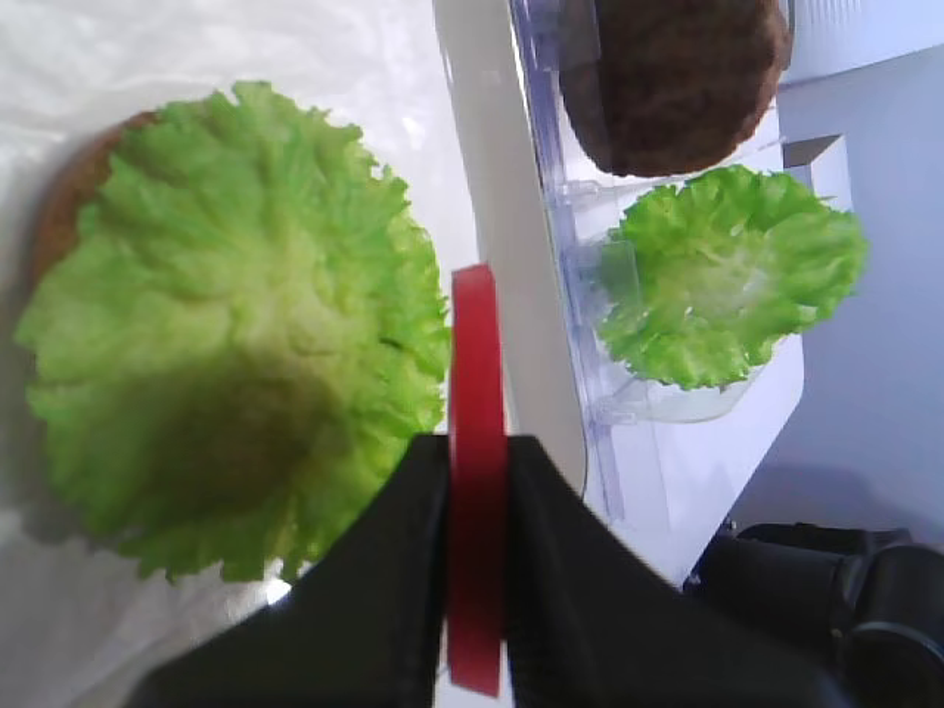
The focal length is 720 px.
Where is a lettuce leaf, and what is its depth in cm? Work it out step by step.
Location: (745, 258)
Edge pixels: (610, 349), (816, 197)
Apparent size = sqrt((816 - 610)^2 + (349 - 197)^2) = 256 px
Actual size ≈ 10.8 cm
Distance = focal length * actual size / apparent size = 720 * 10.8 / 256 = 30.4 cm
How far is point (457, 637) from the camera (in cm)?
10.4
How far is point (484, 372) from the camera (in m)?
0.110
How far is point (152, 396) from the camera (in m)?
0.152
